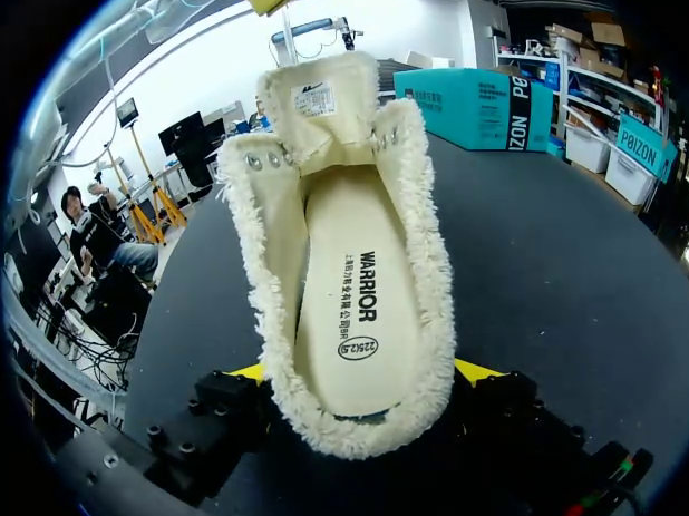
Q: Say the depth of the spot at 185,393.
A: 0.110 metres
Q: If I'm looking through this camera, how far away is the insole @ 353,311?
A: 0.097 metres
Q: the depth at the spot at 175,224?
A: 2.377 metres
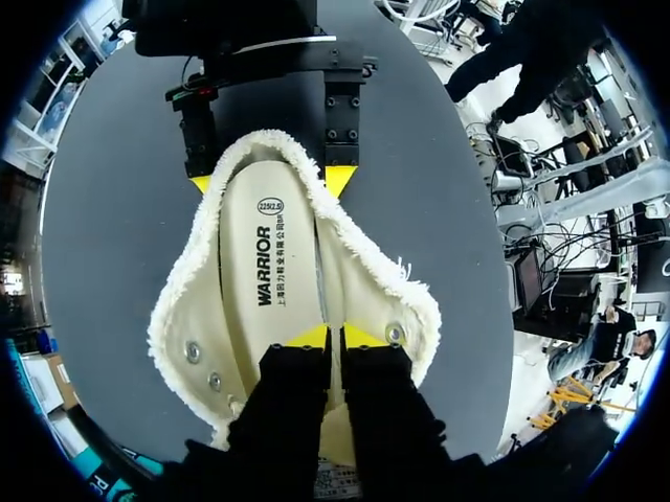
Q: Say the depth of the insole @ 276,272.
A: 0.126 metres
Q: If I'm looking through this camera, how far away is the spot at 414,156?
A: 0.180 metres
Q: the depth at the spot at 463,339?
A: 0.171 metres
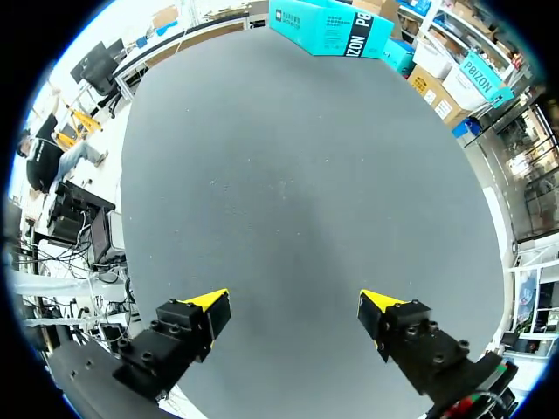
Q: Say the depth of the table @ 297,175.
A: 0.221 metres
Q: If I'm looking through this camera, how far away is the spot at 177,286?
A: 0.183 metres
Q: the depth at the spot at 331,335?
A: 0.180 metres
